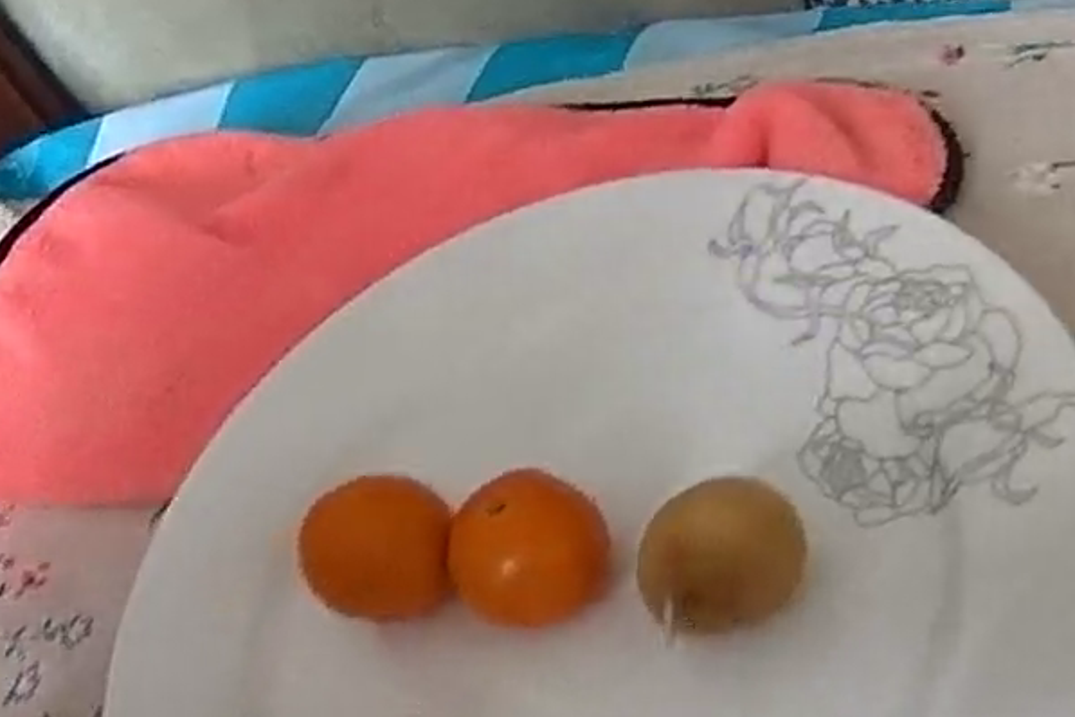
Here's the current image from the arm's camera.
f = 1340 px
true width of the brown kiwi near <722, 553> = 1.2 inches
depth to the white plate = 11.3 inches
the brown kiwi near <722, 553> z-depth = 8.9 inches
